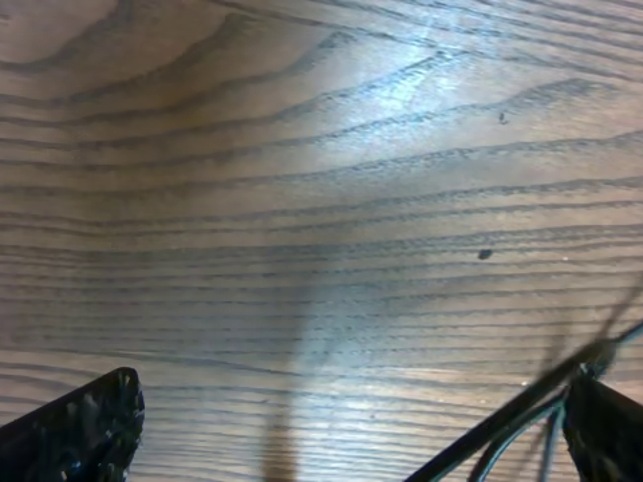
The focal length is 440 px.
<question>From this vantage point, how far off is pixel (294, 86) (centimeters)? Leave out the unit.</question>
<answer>13.9</answer>
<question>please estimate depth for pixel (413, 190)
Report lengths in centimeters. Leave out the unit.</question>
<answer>15.1</answer>
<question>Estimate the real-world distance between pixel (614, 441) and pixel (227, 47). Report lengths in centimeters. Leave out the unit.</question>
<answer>13.9</answer>
